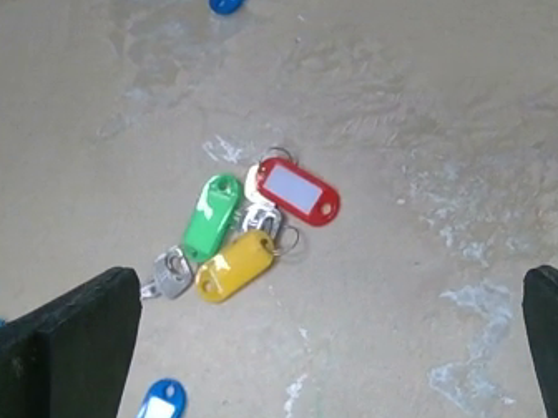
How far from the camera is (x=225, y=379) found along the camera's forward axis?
32.8cm

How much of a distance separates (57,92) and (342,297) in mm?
230

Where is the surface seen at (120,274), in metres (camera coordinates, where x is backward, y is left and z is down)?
(-0.143, 0.034, 0.014)

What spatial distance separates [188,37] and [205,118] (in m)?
0.054

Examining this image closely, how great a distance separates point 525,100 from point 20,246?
0.974ft

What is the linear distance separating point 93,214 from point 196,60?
0.350 ft

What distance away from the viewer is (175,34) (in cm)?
39.1

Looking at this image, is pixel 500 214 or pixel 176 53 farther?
pixel 176 53

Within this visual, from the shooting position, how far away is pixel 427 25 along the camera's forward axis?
1.071 feet

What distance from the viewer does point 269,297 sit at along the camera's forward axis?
12.92 inches

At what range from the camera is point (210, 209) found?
0.347 metres

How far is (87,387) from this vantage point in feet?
0.401

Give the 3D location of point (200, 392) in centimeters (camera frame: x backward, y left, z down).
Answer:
(-33.2, 3.9, 9.2)

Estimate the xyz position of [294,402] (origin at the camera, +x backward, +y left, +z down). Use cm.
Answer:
(-31.1, -0.8, 9.2)

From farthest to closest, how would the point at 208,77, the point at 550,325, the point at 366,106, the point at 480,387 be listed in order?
the point at 208,77, the point at 366,106, the point at 480,387, the point at 550,325

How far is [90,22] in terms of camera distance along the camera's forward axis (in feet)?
1.378

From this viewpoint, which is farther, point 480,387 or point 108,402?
point 480,387

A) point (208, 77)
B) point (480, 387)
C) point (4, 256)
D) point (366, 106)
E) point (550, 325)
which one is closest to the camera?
point (550, 325)

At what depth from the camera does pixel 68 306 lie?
12.0 centimetres

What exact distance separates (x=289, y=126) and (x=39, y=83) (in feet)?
0.591

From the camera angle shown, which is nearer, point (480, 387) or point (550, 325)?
point (550, 325)

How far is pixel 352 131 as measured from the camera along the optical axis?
330 millimetres

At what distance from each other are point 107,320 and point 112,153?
10.64 inches
